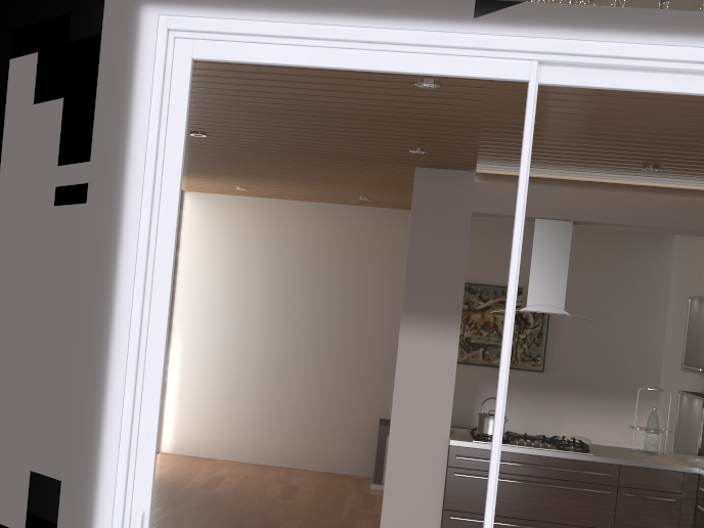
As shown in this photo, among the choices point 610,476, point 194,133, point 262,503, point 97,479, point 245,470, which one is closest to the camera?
point 97,479

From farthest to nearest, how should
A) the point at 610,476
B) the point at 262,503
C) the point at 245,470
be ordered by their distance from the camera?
the point at 245,470
the point at 262,503
the point at 610,476

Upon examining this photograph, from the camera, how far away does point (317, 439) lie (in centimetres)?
909

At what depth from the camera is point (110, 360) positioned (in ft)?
9.07

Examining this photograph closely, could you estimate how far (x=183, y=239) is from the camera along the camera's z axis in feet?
30.3

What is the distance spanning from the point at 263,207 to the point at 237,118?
425cm

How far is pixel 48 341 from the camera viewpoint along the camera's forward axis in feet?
9.10

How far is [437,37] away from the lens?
2759mm

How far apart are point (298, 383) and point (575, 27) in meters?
6.76

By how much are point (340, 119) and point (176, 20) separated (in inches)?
79.2

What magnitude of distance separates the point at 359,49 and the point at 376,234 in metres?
6.36

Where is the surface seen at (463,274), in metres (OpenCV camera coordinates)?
(0.74, 0.07, 6.15)

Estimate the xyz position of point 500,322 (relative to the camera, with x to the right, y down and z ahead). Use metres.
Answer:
(1.46, 0.58, 9.03)

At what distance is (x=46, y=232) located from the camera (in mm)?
2788

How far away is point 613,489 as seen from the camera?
5975 mm

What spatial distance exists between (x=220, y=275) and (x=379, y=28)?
21.8ft

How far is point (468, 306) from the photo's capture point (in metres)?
9.05

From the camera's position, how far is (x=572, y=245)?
9046 mm

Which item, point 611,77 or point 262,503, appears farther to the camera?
point 262,503

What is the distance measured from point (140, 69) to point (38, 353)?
3.09 ft

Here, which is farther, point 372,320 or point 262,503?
point 372,320

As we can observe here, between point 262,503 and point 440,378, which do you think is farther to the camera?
point 262,503

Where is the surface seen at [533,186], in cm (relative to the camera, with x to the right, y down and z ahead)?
(120, -51, 619)
